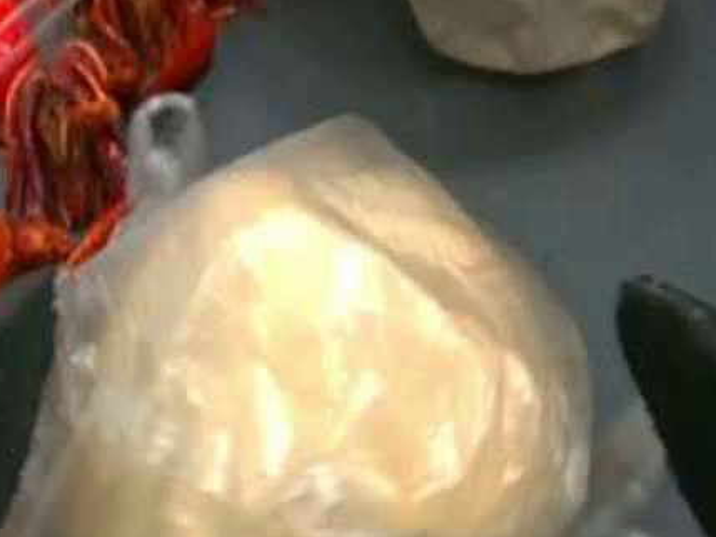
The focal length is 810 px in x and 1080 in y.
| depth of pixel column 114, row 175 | 22.4 cm |
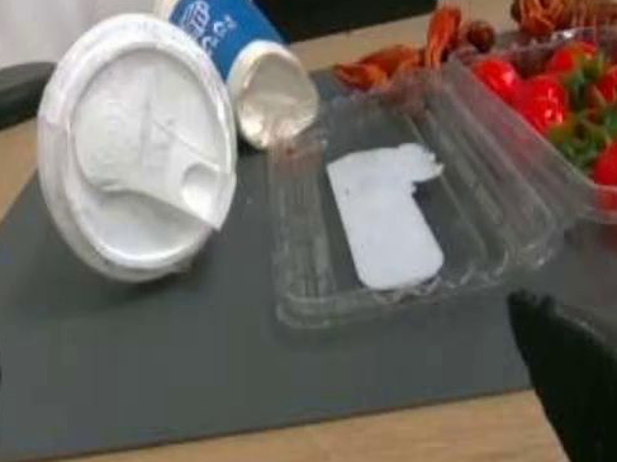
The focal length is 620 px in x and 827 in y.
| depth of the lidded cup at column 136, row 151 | 25.5 cm |
